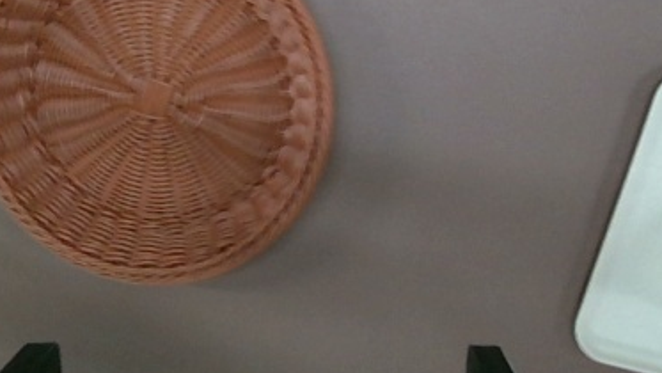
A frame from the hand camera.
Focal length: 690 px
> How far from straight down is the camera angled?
around 14 deg
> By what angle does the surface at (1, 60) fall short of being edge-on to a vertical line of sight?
around 32 deg
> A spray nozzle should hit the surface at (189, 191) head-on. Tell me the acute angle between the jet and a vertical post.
around 1 deg
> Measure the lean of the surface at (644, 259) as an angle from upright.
around 89 deg
